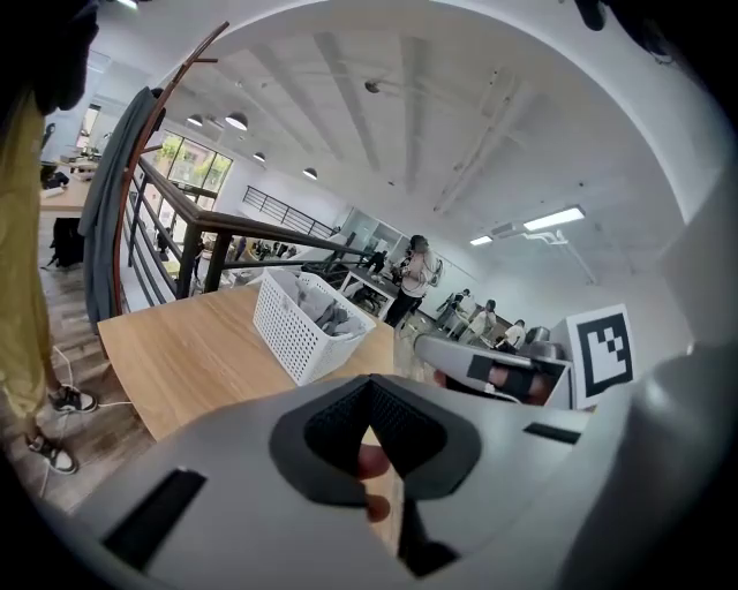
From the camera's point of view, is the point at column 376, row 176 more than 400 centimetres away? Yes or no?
yes
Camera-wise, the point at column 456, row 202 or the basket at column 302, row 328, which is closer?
the basket at column 302, row 328
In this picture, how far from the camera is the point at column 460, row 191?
371.7 centimetres
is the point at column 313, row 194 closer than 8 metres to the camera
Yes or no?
yes
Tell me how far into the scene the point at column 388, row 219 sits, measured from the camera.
593.9 centimetres
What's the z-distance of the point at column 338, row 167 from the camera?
546.1 centimetres
